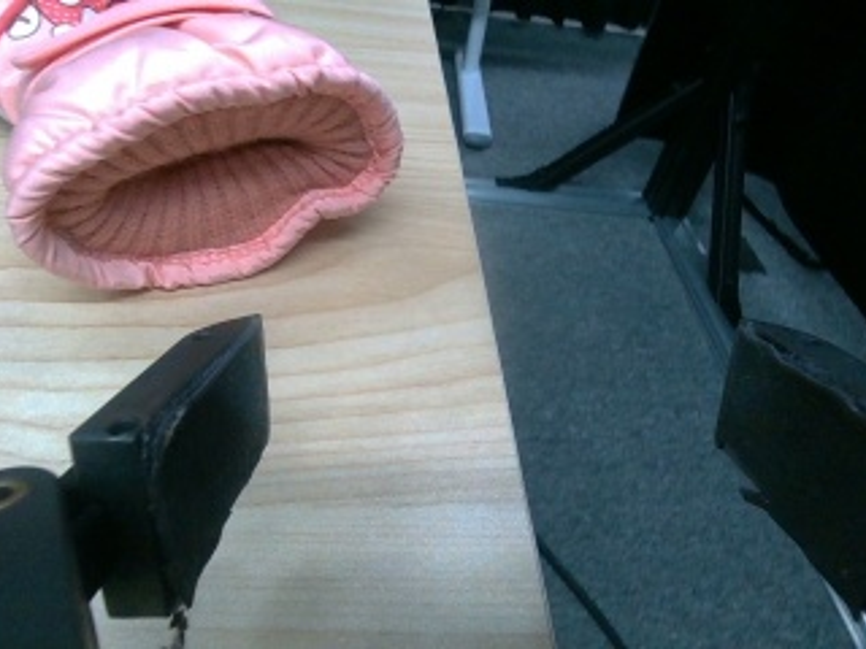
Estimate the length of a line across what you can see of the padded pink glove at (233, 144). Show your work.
Physical size ≈ 9.2 cm
Edge pixels: (12, 144), (401, 144)
Size in the image = 401 - 12 = 389 px
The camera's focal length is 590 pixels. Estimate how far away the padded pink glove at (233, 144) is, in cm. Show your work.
Depth = focal length * physical size / size in the image = 590 * 9.2 / 389 = 14.0 cm
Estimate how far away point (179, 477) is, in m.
0.065
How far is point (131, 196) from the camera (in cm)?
14.8
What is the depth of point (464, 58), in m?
1.624
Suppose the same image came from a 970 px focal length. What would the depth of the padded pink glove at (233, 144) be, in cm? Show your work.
Depth = focal length * physical size / size in the image = 970 * 9.2 / 389 = 22.9 cm
